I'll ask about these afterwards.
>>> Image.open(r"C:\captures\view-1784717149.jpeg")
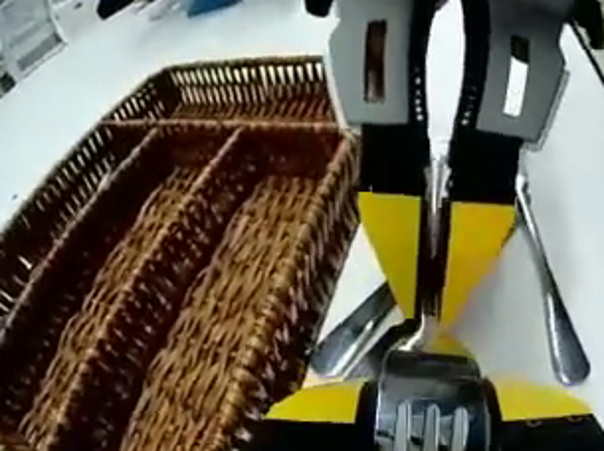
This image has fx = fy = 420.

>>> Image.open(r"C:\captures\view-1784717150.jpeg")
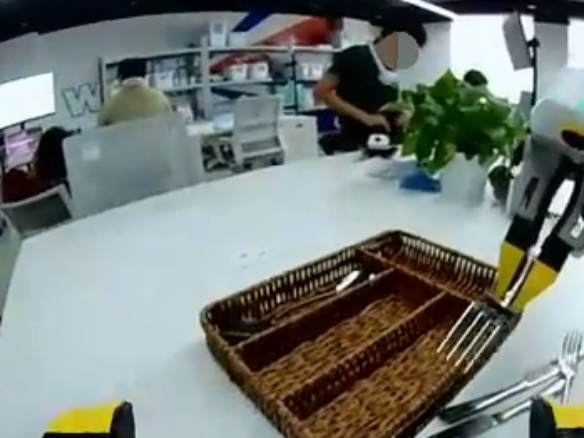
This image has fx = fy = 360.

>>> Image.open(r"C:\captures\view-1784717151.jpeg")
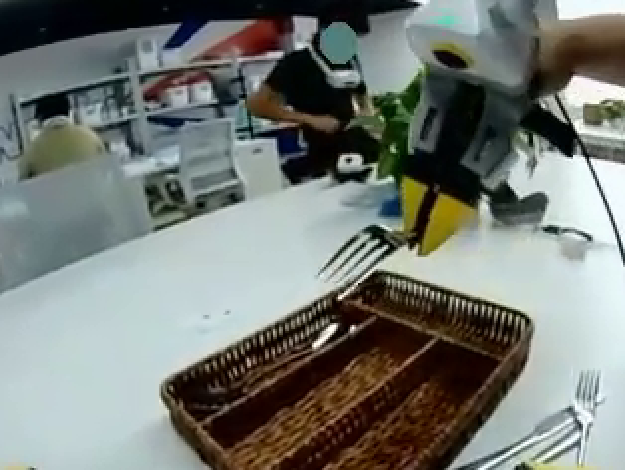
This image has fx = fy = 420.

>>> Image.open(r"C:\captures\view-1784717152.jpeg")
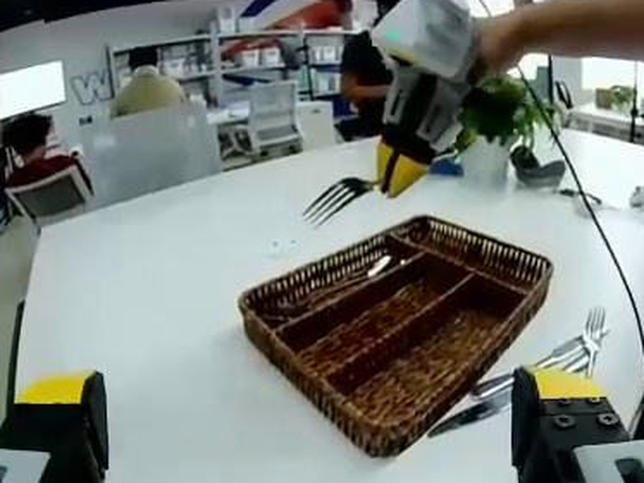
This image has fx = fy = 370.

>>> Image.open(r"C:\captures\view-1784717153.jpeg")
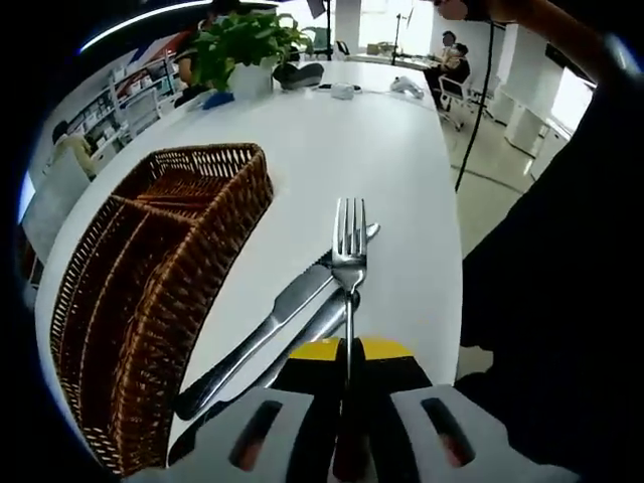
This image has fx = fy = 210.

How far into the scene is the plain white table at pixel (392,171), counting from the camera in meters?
0.230m, roughly.
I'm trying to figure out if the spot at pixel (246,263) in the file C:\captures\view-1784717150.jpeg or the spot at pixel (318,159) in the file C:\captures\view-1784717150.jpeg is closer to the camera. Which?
The closer one is the spot at pixel (246,263) in the file C:\captures\view-1784717150.jpeg.
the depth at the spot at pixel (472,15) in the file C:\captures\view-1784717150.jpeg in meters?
Its depth is about 4.566m.
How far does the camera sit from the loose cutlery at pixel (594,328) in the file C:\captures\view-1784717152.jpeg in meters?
It's roughly 0.363m from the lens.
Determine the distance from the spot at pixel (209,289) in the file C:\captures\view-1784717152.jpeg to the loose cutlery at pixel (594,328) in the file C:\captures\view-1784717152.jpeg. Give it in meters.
Around 0.551m.
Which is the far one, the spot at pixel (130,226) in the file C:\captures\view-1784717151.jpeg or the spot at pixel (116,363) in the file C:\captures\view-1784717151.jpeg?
I think the spot at pixel (130,226) in the file C:\captures\view-1784717151.jpeg.
